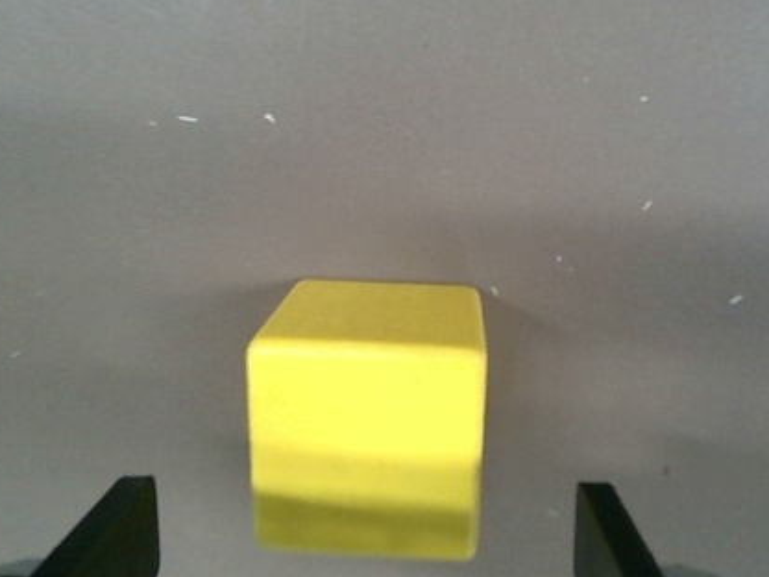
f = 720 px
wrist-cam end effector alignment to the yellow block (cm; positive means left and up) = (0.1, 3.5)
